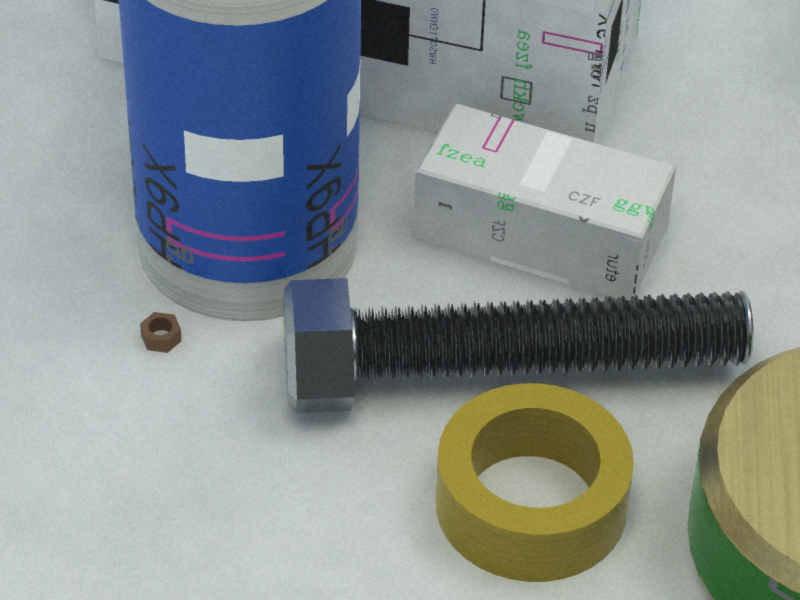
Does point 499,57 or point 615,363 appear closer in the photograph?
point 615,363

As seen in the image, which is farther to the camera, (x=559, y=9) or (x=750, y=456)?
(x=559, y=9)

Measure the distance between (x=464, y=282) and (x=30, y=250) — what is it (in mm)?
120

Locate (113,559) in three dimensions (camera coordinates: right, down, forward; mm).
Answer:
(-71, 64, 632)

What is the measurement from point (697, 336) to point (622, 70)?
0.12 metres

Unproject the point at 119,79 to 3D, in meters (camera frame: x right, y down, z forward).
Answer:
(-0.082, -0.065, 0.752)

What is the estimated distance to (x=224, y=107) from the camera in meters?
0.63

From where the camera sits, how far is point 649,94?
753 mm

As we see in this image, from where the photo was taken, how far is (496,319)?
65.9cm

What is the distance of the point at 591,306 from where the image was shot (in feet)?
2.18

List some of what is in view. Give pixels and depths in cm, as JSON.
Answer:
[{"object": "box", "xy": [543, 202], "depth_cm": 68.2}]

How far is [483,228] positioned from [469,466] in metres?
0.09

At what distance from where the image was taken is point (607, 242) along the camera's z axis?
68.1 cm

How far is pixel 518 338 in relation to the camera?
657 millimetres

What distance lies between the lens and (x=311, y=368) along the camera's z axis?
64.6cm

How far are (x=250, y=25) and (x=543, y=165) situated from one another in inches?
4.47

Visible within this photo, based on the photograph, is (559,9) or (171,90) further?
(559,9)

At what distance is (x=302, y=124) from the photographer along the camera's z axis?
25.23 inches
